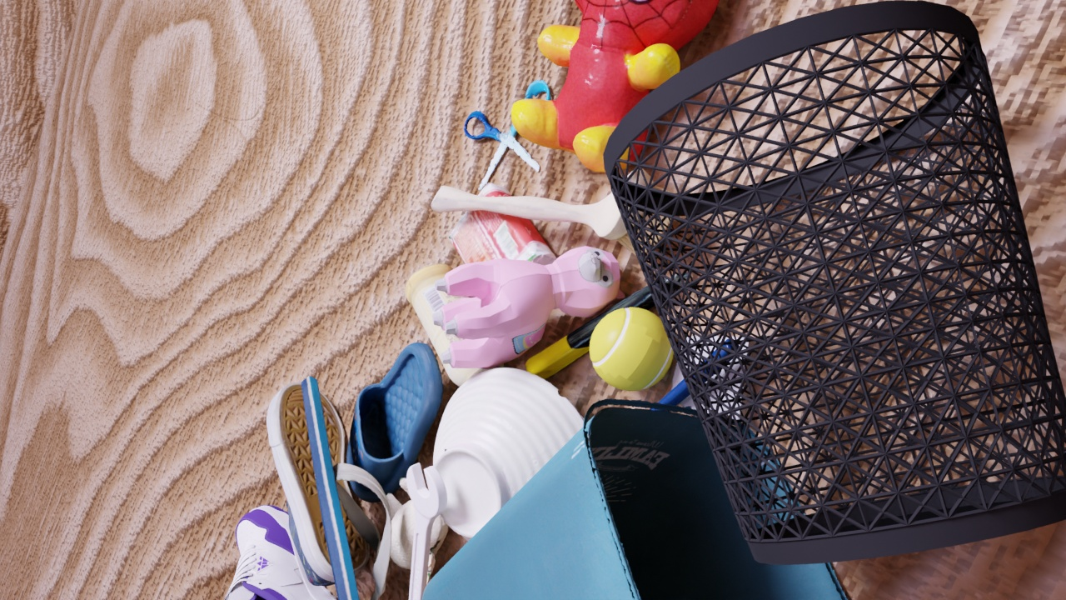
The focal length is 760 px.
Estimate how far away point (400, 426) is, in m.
0.744
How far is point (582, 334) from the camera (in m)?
0.633
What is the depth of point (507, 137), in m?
0.775
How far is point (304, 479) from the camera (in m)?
0.810
